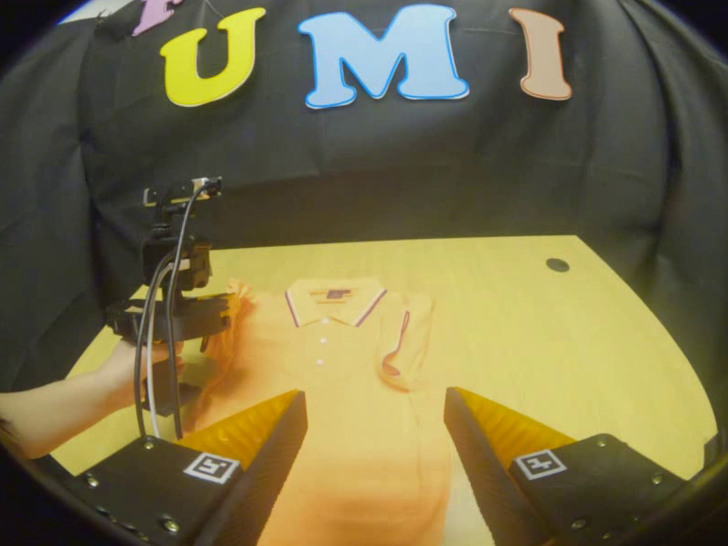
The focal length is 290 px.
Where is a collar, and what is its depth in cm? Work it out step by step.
Position in the image: (367, 290)
Edge pixels: (287, 303), (377, 302)
Apparent size = sqrt((377 - 287)**2 + (303 - 302)**2) = 90 px
Real size ~ 15.5 cm
Depth = focal length * real size / apparent size = 290 * 15.5 / 90 = 49.9 cm
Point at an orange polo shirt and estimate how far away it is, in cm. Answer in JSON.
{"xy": [330, 337], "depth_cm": 41.1}
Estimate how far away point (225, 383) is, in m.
0.33
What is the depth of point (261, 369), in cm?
35.8
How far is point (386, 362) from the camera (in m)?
0.34
